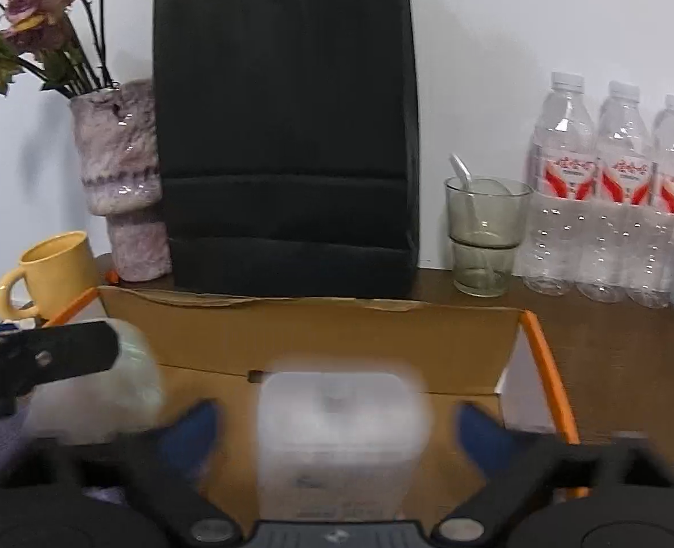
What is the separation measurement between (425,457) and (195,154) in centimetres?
33.2

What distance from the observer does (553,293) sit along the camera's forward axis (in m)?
0.402

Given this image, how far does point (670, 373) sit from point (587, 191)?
0.185 metres

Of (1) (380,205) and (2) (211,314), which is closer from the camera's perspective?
(2) (211,314)

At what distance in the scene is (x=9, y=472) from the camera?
2.32 inches

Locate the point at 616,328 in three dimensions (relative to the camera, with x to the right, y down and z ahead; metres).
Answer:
(0.267, 0.047, 0.340)

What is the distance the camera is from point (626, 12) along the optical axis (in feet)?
0.964

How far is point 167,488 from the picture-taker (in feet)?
0.208

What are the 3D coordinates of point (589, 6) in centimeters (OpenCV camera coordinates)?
(25.2, -27.7, 30.7)

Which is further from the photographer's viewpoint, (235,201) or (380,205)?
(235,201)

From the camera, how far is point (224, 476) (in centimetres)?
22.7

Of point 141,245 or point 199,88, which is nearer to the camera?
point 199,88

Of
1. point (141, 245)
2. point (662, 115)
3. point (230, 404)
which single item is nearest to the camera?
point (230, 404)

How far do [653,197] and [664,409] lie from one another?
209 mm

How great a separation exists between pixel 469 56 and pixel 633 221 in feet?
0.763

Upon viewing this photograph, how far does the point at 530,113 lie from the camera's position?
38.3 cm

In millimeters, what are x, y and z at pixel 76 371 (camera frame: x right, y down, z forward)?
(-91, 32, 124)

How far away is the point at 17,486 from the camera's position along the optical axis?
0.059 m

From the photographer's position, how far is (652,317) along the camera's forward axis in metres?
0.350

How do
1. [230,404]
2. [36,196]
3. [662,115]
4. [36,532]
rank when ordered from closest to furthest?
[36,532] < [230,404] < [662,115] < [36,196]

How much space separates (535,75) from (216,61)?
0.310 meters

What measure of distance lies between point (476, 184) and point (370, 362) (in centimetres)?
24.3

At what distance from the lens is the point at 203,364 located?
318mm
